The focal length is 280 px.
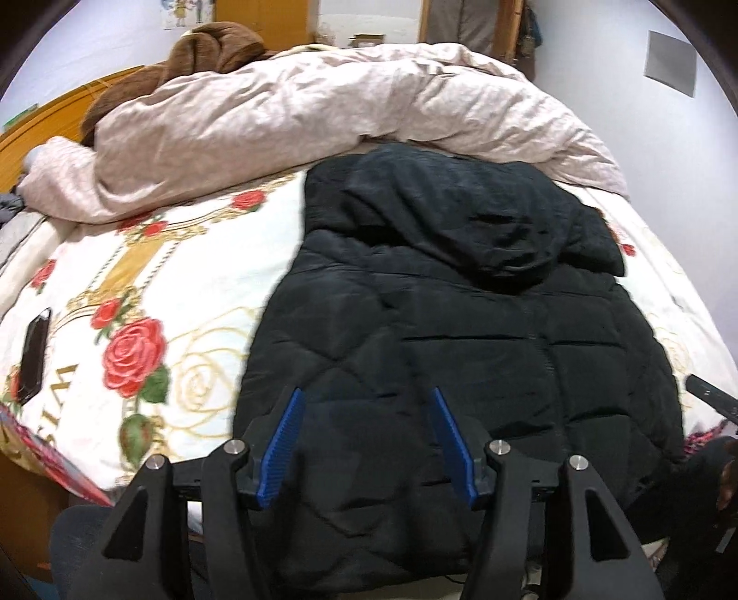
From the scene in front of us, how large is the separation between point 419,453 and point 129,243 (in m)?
0.49

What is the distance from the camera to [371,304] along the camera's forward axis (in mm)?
231

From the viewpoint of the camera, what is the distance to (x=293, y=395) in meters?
0.11

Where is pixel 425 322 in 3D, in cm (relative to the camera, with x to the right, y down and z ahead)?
(4.9, 0.5, 22.8)

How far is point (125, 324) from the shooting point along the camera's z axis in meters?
0.24

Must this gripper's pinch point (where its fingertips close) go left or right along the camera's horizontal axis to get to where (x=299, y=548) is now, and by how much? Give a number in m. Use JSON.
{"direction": "left", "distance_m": 0.037}

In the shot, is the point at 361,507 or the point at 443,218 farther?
the point at 443,218

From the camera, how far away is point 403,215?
0.982 feet

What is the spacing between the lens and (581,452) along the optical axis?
164 millimetres

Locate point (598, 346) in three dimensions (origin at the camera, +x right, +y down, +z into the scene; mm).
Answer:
(249, 32, 227)

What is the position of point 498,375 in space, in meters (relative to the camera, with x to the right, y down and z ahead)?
(0.105, 0.046, 0.203)

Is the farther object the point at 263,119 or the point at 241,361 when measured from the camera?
the point at 263,119

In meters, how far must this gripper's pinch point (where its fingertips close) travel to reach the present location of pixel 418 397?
0.07

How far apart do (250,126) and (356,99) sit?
8.56 inches

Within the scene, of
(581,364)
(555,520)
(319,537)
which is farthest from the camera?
(581,364)

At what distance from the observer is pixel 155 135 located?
0.961 ft

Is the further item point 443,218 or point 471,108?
point 471,108

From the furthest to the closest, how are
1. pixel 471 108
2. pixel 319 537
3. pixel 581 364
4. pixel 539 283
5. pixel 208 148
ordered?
pixel 471 108
pixel 208 148
pixel 539 283
pixel 581 364
pixel 319 537

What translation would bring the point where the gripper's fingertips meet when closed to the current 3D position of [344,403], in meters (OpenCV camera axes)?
(-0.012, 0.019, 0.039)

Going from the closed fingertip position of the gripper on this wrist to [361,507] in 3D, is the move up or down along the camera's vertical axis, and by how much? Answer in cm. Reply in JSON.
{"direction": "down", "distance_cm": 7.2}

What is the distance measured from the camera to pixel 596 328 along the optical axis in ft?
0.79

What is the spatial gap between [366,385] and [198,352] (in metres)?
0.16

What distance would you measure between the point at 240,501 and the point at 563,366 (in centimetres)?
26.3

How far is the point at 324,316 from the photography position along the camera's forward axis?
215mm

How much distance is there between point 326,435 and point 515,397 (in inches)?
5.69

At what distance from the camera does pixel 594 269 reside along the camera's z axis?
31.1 cm

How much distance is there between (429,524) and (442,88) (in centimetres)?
75.5
